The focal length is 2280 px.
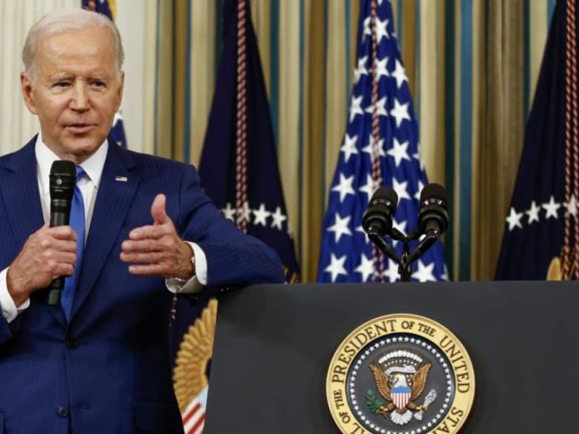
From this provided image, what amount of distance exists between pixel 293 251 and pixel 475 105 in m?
1.17

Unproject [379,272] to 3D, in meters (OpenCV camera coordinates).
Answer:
(0.40, 0.25, 10.16)

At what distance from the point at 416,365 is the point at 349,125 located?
20.1 ft

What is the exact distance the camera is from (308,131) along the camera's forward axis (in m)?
11.2

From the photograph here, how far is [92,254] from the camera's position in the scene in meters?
5.06

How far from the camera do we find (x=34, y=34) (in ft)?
17.3

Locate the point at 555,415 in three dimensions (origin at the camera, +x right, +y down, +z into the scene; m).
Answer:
(0.49, 0.37, 4.22)

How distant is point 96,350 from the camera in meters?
4.99

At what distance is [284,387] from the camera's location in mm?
4528

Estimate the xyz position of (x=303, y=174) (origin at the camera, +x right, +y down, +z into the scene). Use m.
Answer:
(0.07, -0.21, 11.17)

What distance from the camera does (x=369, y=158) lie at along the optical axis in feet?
34.0

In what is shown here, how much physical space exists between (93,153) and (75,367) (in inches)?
25.3

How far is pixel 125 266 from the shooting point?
513cm

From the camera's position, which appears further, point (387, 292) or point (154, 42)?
point (154, 42)

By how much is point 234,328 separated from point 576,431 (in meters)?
0.86

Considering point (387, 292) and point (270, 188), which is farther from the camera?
point (270, 188)

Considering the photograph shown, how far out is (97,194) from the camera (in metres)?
5.20

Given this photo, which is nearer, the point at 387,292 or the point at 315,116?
the point at 387,292

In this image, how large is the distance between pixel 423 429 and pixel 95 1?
6.40 m

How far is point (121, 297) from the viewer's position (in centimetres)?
508

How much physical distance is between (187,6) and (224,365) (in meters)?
6.83
